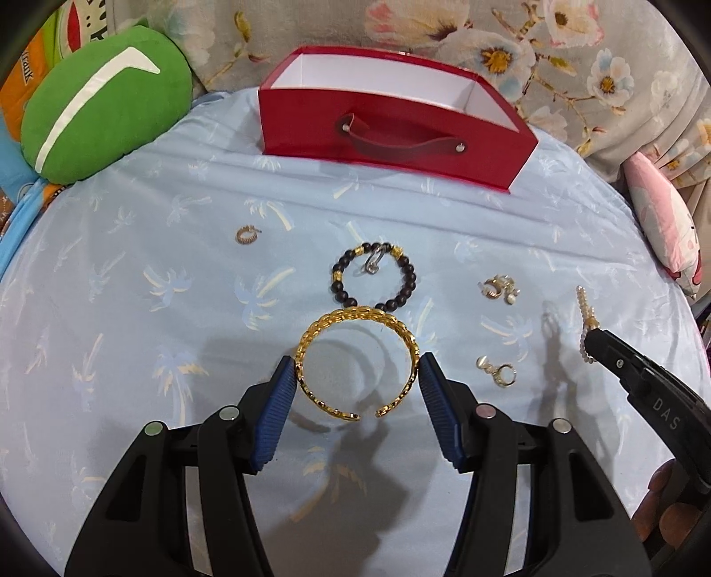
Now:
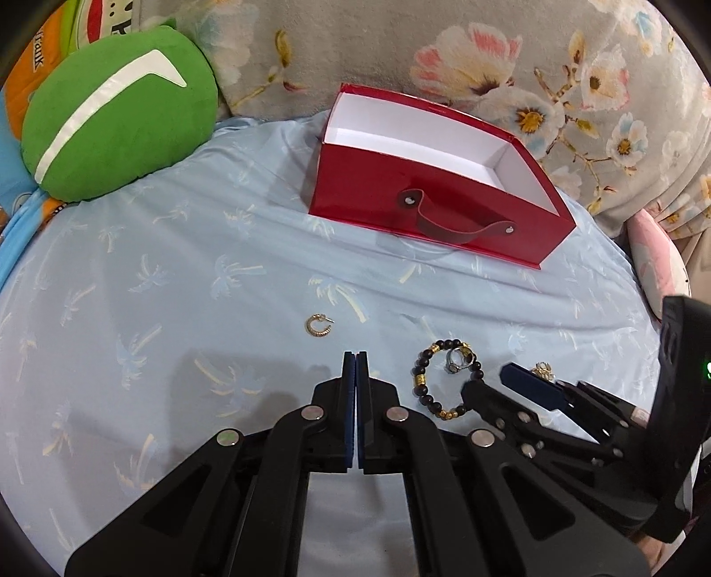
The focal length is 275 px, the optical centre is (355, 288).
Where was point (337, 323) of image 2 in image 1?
[264, 232]
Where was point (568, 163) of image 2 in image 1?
[548, 103]
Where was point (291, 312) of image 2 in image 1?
[226, 228]
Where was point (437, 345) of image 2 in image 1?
[361, 247]
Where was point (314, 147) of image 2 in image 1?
hidden
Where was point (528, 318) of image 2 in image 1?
[485, 232]
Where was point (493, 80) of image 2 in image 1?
[449, 24]
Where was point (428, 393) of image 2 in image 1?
[343, 289]
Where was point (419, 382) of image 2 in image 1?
[335, 278]
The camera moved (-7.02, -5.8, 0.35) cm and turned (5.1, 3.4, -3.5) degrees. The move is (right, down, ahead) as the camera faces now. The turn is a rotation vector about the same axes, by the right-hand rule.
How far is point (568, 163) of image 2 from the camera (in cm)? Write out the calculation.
Match in image 1: (548, 103)
Lens distortion: too large to triangulate
Estimated depth ≈ 45.0 cm
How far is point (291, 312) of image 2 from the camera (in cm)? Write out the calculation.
Match in image 1: (226, 228)
Lens distortion: too large to triangulate
Estimated depth ≈ 20.1 cm
